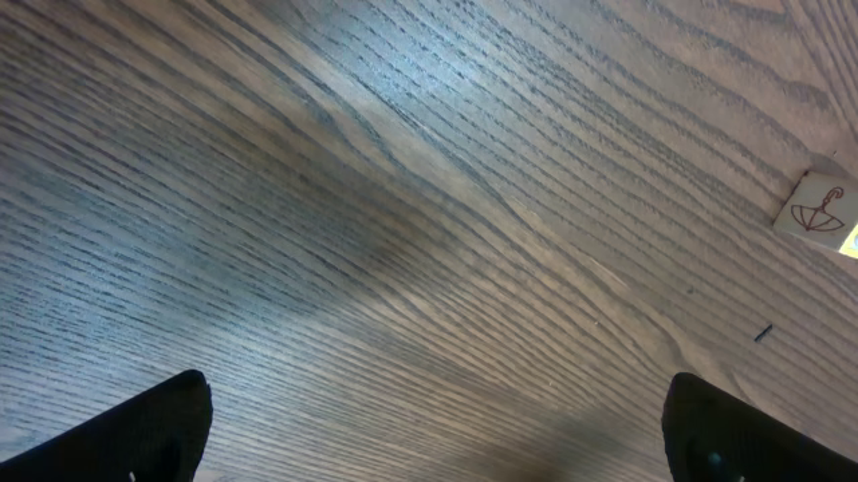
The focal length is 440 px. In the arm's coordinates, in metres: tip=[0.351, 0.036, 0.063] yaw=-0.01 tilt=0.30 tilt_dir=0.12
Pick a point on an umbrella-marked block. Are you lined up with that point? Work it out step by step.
Umbrella-marked block: at (818, 218)
Spot straight below the gripper: (370, 254)
Gap right in the picture ≈ 0.206 m
Gap up in the picture ≈ 0.000 m
Picture right, in the arm's axes = (cos(yaw), sin(yaw)) = (cos(-0.01), sin(-0.01)) = (1.000, -0.010)
Picture up, in the arm's axes = (-sin(yaw), cos(yaw)) = (0.010, 1.000)
Move = gap right * picture right + gap up * picture up = 0.206 * (1.000, -0.010) + 0.000 * (0.010, 1.000) = (0.206, -0.002) m
Target = tip + move = (0.351, 0.036) + (0.206, -0.002) = (0.557, 0.034) m
Length of the move = sqrt(0.206^2 + (-0.002)^2) = 0.206 m
Lined up (within 0.02 m)? 0.206 >= 0.02, so no
